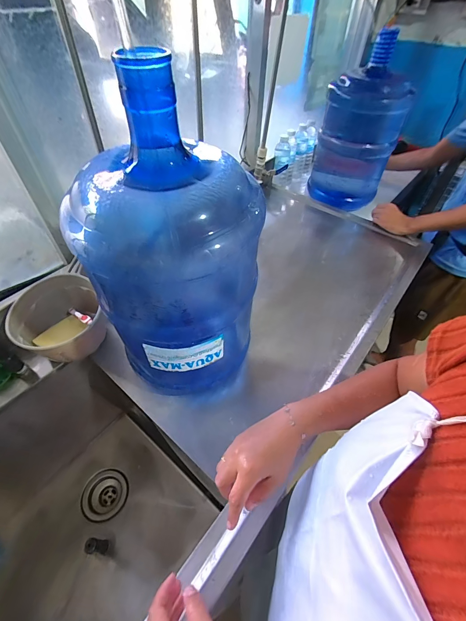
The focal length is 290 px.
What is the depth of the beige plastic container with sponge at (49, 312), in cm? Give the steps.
Endpoints: (4, 324), (107, 324)
Real size ≈ 20.8 cm
Apparent size = 107 − 4 = 103 px
Distance from the camera = focal length × real size ÷ apparent size = 290 × 20.8 ÷ 103 = 58.6 cm
